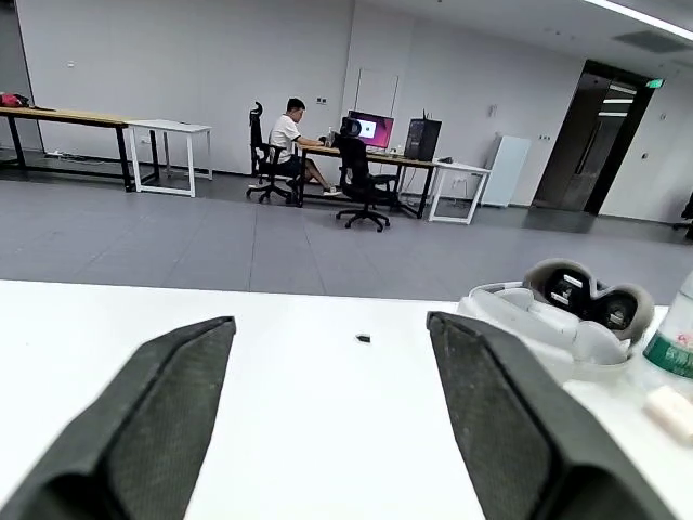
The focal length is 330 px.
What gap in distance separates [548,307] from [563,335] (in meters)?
0.05

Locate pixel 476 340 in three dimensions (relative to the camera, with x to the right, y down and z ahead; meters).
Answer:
(0.030, 0.011, 0.073)

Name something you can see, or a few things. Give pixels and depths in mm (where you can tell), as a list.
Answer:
- headset [557,309]
- bottle [677,335]: 365 mm

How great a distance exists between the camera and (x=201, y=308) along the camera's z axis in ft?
1.35

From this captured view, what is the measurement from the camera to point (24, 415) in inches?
10.28

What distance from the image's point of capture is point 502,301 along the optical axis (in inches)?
15.81

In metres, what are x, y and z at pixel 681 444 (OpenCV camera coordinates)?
(0.313, 0.142, 0.293)

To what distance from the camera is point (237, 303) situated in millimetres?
428

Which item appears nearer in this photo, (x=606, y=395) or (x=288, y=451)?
(x=288, y=451)

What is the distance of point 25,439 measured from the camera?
243 millimetres

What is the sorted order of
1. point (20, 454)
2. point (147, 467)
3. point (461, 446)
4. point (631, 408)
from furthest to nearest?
1. point (631, 408)
2. point (20, 454)
3. point (461, 446)
4. point (147, 467)

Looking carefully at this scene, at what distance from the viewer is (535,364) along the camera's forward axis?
0.212 ft

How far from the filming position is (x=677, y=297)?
1.256 feet

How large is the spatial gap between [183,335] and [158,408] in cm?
1.9

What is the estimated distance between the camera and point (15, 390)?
11.10 inches

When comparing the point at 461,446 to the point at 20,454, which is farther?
the point at 20,454

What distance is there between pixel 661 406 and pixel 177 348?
1.431ft
